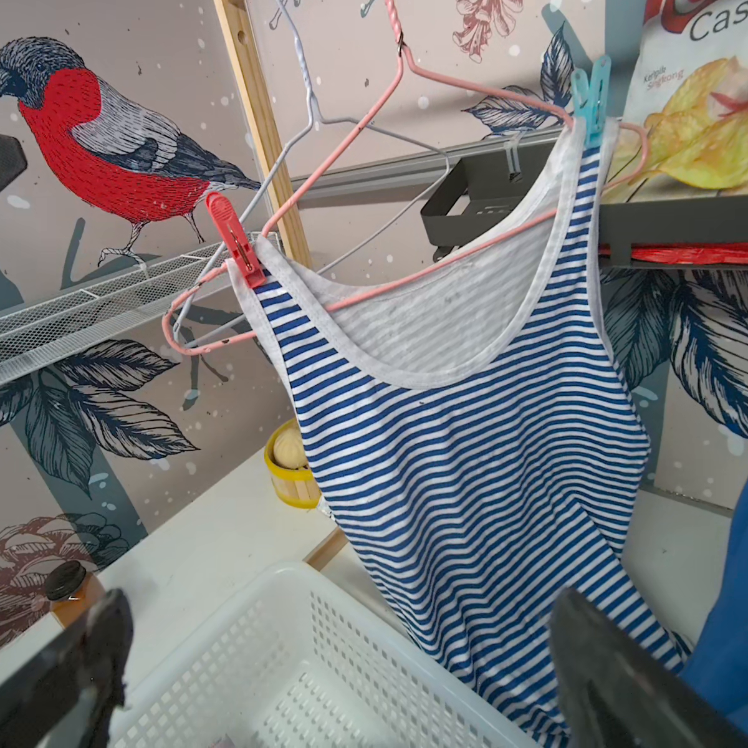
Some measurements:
Sweeping your eyes left to right across the picture, which one do you see second, the red clothespin at x=220, y=209 or the teal clothespin at x=591, y=91?
Options: the teal clothespin | the red clothespin
the teal clothespin
If the image were spun half a turn in its own plane, would the red clothespin at x=220, y=209 lie to the right or left of the teal clothespin at x=591, y=91?
Options: right | left
right
Would a line sliding down from the top of the photo reach the teal clothespin at x=591, y=91 before the red clothespin at x=220, y=209?
Options: no | yes
yes
